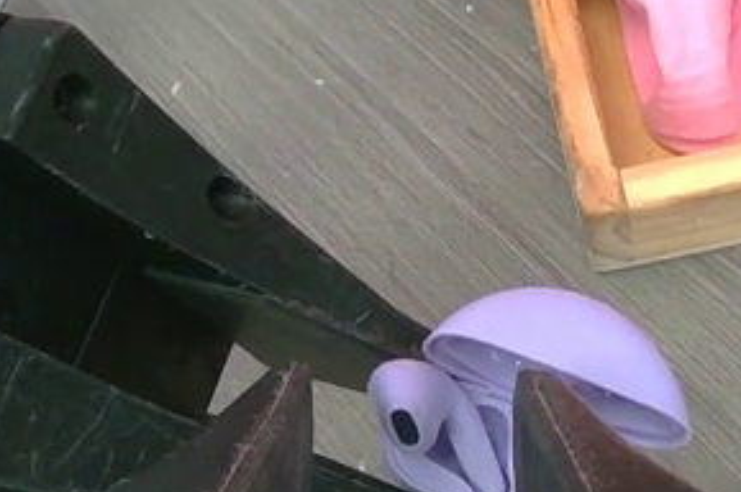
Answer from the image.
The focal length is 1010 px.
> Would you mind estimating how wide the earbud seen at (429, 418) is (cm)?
1.3 cm
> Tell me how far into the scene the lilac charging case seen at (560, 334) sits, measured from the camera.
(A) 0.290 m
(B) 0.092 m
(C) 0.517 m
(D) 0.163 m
D
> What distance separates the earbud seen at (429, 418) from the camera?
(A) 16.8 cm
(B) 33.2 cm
A
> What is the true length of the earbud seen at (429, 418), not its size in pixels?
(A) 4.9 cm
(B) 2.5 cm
B
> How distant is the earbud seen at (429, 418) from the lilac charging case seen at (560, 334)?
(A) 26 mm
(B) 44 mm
A
